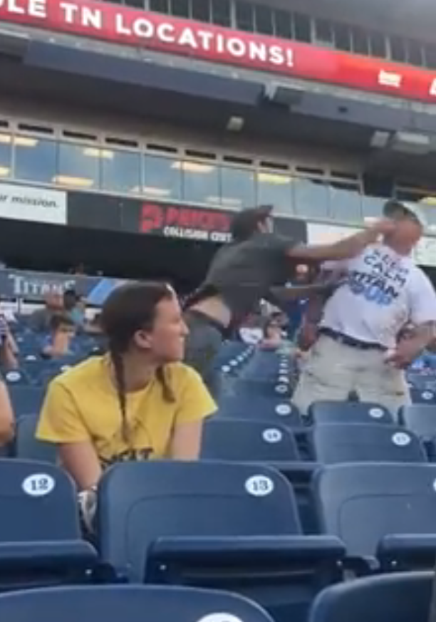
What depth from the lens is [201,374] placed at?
382cm

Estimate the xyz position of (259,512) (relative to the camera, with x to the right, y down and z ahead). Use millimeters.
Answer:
(101, 490, 2388)

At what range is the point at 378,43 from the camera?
71.6ft

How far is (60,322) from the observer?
7.49m

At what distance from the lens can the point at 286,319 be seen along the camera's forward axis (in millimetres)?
9665

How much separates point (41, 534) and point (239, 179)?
1750 centimetres

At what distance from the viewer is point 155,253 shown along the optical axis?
18859mm

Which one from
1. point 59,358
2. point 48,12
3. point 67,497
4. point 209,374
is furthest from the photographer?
point 48,12

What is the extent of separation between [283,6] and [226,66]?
2461mm

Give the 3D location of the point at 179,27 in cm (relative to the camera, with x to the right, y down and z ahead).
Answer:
(-74, -548, 1900)

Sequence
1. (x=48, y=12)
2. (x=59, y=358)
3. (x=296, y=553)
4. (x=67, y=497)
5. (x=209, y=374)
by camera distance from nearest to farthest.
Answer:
(x=296, y=553)
(x=67, y=497)
(x=209, y=374)
(x=59, y=358)
(x=48, y=12)

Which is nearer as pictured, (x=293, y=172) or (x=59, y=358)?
(x=59, y=358)

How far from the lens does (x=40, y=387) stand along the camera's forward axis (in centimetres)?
448

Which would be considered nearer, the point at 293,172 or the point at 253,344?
the point at 253,344

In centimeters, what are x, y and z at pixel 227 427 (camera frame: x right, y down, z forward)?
(3, 42, 354)

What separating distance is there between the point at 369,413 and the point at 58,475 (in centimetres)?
224

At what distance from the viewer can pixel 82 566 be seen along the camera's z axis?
1845 mm

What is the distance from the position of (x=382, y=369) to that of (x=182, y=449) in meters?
1.90

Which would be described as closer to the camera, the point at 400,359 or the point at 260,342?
the point at 400,359

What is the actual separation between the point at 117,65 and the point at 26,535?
16075mm

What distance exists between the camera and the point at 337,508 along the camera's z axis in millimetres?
2517

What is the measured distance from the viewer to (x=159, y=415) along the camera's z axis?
287 cm

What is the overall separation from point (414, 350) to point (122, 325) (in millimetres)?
1777
